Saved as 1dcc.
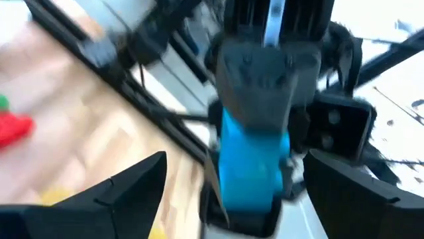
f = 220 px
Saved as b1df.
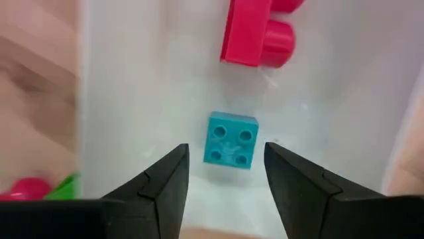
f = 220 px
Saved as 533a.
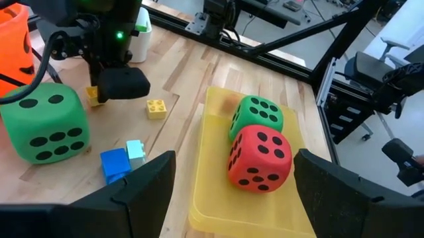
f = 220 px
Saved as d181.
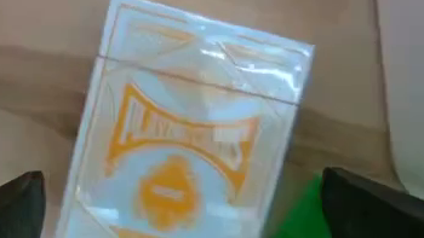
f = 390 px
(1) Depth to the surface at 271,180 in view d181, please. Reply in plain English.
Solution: The camera is separated from the surface at 271,180 in view d181 by 131mm.
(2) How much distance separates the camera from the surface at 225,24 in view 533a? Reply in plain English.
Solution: The surface at 225,24 in view 533a appears at a camera distance of 652mm.
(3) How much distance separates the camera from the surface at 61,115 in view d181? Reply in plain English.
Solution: From the lens, the surface at 61,115 in view d181 is about 138mm away.
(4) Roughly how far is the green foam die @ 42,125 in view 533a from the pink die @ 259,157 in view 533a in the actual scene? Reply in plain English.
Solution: Measured point to point, the green foam die @ 42,125 in view 533a and the pink die @ 259,157 in view 533a are 273mm apart.
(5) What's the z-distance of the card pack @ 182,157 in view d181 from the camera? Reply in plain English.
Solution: The card pack @ 182,157 in view d181 sits 127mm from the camera.
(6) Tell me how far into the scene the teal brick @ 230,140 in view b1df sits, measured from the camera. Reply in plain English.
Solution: The distance from the camera to the teal brick @ 230,140 in view b1df is 144mm.
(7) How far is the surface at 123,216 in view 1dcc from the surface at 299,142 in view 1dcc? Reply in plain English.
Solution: The surface at 123,216 in view 1dcc and the surface at 299,142 in view 1dcc are 145mm apart.
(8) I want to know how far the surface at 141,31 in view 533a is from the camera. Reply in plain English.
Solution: The depth of the surface at 141,31 in view 533a is 454mm.
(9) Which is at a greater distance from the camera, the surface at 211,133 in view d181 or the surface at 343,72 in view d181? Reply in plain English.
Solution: Of the surface at 211,133 in view d181 and the surface at 343,72 in view d181, the more distant from the viewpoint is the surface at 343,72 in view d181.
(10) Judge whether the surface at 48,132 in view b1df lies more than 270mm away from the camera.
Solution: No.
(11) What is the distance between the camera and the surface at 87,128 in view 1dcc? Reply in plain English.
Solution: Measured from the camera, the surface at 87,128 in view 1dcc is 401mm away.
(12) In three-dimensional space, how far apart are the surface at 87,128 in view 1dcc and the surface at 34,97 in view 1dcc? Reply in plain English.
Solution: The 3D distance between the surface at 87,128 in view 1dcc and the surface at 34,97 in view 1dcc comes to 92mm.
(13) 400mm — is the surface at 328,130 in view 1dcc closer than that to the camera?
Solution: Yes.
